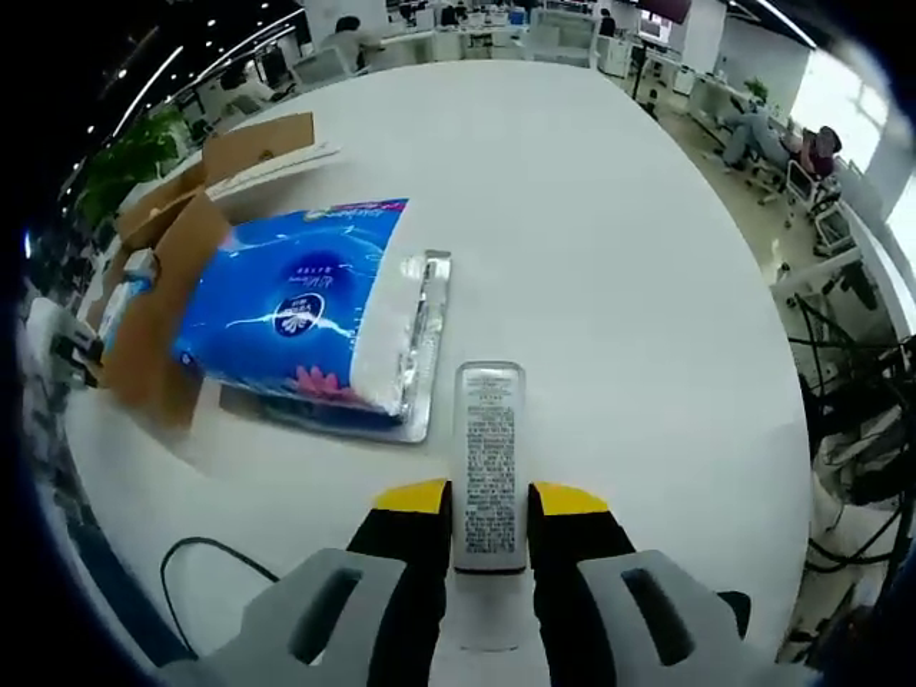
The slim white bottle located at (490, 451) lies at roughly 108 millimetres from the camera.
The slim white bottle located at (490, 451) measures 26 millimetres across.
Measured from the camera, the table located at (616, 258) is 184 millimetres away.
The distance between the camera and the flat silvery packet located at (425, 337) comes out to 155 millimetres.
